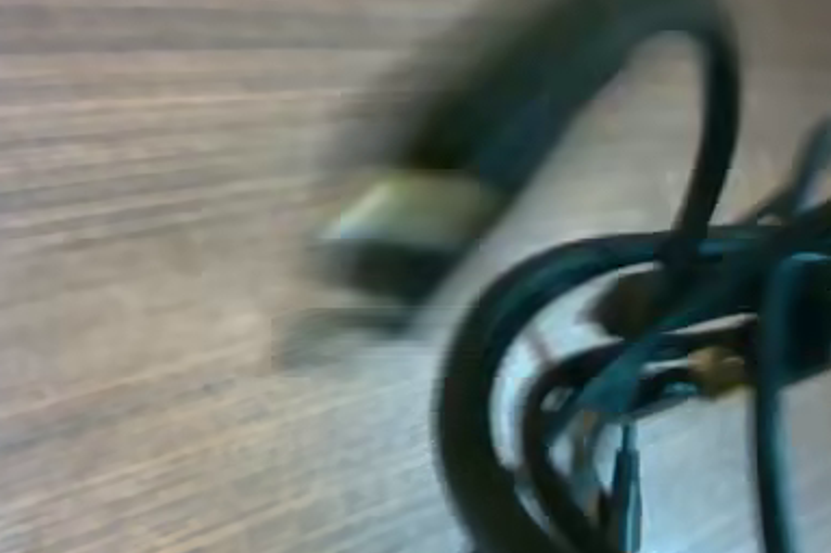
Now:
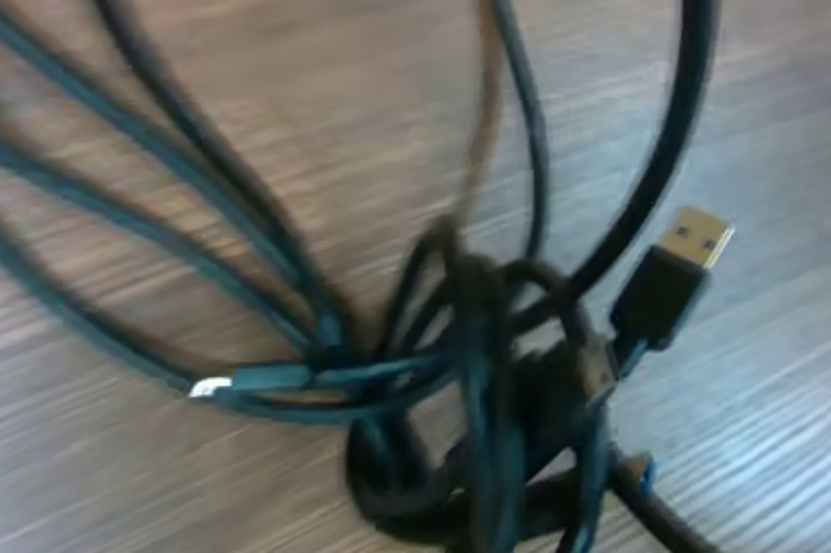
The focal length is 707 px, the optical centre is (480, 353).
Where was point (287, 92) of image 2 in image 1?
[203, 448]
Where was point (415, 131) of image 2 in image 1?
[325, 476]
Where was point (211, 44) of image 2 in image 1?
[133, 407]
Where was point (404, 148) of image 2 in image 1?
[314, 493]
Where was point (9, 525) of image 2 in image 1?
out of view
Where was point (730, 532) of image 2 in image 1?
out of view
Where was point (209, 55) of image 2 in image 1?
[129, 418]
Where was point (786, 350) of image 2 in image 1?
out of view
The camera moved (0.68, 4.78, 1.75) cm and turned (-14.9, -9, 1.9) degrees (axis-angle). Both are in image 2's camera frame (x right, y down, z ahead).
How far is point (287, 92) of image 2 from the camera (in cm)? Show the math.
Match in image 1: (203, 448)
Lens distortion: small
With the camera's turn undone = (203, 448) rotated by (14.9, 9, -1.9) degrees = (326, 270)
Parallax in y = 270 − 92 = 178 px
Pixels from centre = 270 − 353 = -83 px
Depth = (focal length × move down − pixels from centre × move ahead) / parallax = (707 × 4.78 − (-83) × 1.75) / 178 = (3379.46 − (-145.25)) / 178 = 3524.71 / 178 = 19.8 cm
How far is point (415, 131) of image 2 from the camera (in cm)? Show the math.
Match in image 1: (325, 476)
Lens distortion: small
With the camera's turn undone = (325, 476) rotated by (14.9, 9, -1.9) degrees = (441, 293)
Parallax in y = 293 − 131 = 162 px
Pixels from centre = 293 − 353 = -60 px
Depth = (focal length × move down − pixels from centre × move ahead) / parallax = (707 × 4.78 − (-60) × 1.75) / 162 = (3379.46 − (-105)) / 162 = 3484.46 / 162 = 21.5 cm
